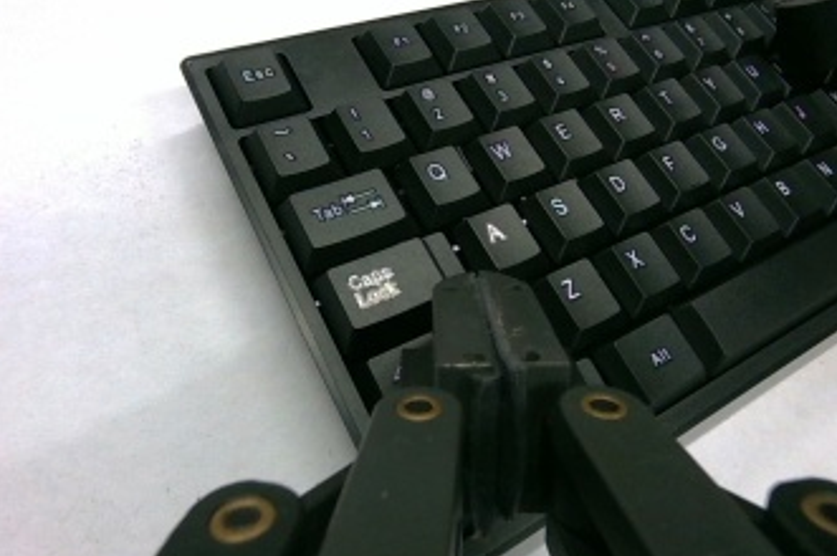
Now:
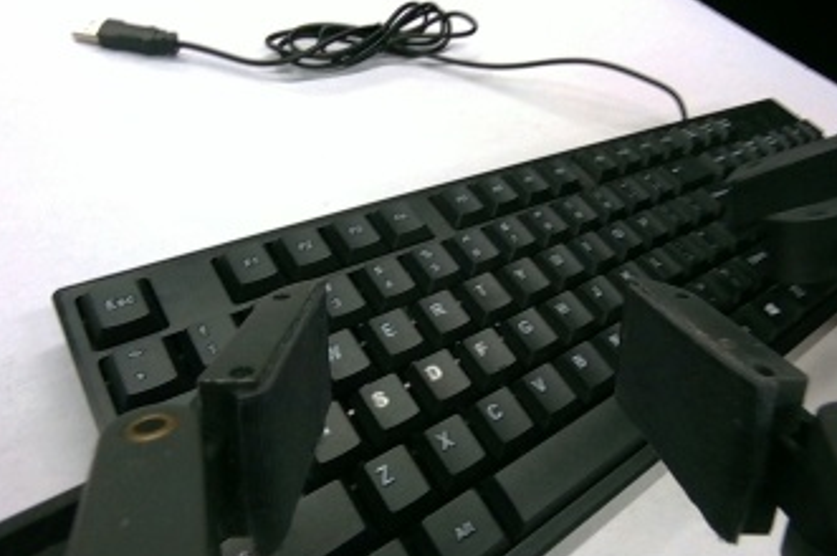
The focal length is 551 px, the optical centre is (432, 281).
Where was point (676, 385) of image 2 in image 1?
on the gripper
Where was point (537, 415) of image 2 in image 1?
[736, 243]
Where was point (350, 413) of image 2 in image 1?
[524, 222]
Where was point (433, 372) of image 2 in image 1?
[617, 183]
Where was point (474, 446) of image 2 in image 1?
[666, 268]
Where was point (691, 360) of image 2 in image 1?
on the gripper
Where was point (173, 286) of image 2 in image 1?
[312, 65]
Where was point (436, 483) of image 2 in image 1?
[626, 304]
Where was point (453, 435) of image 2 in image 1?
[644, 255]
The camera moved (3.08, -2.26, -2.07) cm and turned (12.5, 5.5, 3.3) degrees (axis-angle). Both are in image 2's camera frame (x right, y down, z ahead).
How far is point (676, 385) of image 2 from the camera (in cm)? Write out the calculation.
In image 1: it moves with the camera, so can't triangulate
Estimated depth ≈ 8.5 cm
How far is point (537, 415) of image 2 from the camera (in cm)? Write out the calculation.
In image 1: (736, 243)
Lens distortion: small
With the camera's turn undone = (736, 243) rotated by (-12.5, -5.5, -3.3) degrees = (672, 348)
Disparity in x = 672 - 537 = 135 px
Pixels from centre = 672 - 432 = 240 px
Depth = (focal length · move right - pixels from centre · move ahead) / disparity = (551 · 3.08 - 240 · (-2.07)) / 135 = (1697.08 - (-496.8)) / 135 = 2193.88 / 135 = 16.3 cm
